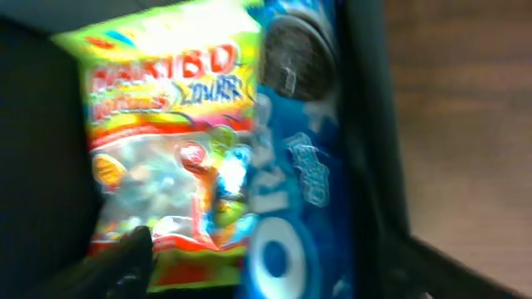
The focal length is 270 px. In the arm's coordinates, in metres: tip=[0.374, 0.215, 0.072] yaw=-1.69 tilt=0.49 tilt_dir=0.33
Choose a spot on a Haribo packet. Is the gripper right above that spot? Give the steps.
Haribo packet: at (166, 124)
Where the gripper would land: (263, 247)
Error right in the image ≈ -0.075 m
Error up in the image ≈ 0.050 m
Image right, in the arm's axes = (cos(yaw), sin(yaw)) = (cos(-1.69), sin(-1.69)) = (-0.119, -0.993)
Image up, in the arm's axes = (-sin(yaw), cos(yaw)) = (0.993, -0.119)
Move = error right * image right + error up * image up = -0.075 * (-0.119, -0.993) + 0.050 * (0.993, -0.119) = (0.059, 0.069) m
Goal = tip + move = (0.374, 0.215) + (0.059, 0.069) = (0.433, 0.284) m
Distance to move = sqrt(0.059^2 + 0.069^2) = 0.091 m
Lined up (within 0.02 m)? 0.091 >= 0.02, so no
